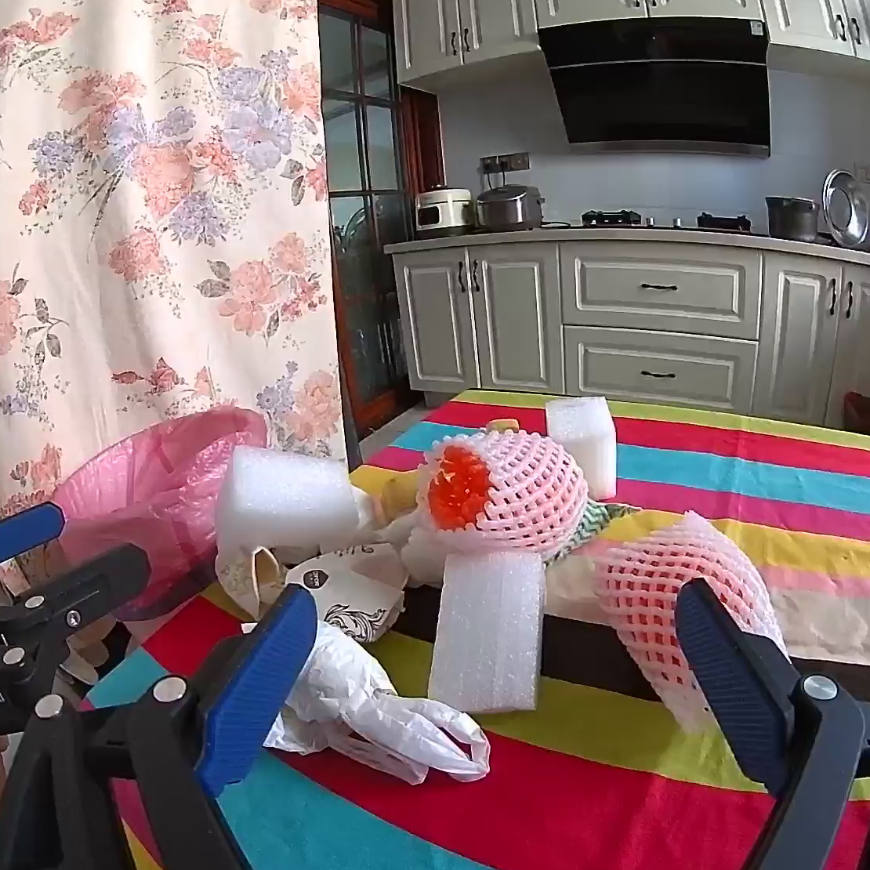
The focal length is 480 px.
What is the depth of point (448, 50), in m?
1.57
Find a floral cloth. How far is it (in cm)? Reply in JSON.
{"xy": [118, 213], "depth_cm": 37.6}
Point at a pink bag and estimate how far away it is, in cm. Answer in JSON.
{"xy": [171, 496], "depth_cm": 29.9}
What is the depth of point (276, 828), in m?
0.16
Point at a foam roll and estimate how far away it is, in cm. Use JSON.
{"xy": [488, 637], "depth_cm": 22.6}
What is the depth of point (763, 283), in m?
1.40
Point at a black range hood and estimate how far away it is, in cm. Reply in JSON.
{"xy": [641, 82], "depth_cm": 146.1}
